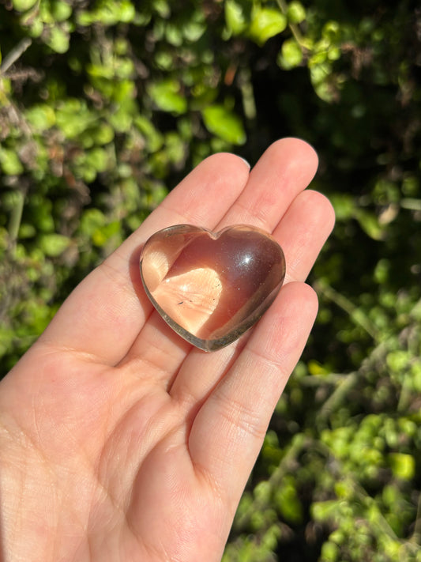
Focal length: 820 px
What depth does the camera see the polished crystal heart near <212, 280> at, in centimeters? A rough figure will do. About 24 centimeters
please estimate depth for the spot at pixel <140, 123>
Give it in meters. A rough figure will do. About 0.26 meters
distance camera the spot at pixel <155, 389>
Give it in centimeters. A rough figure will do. About 23 centimeters
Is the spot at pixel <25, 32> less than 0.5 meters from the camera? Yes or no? Yes
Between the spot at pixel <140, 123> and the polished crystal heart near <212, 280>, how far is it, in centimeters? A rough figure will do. About 6 centimeters
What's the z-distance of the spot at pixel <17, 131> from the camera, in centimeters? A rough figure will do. About 25 centimeters
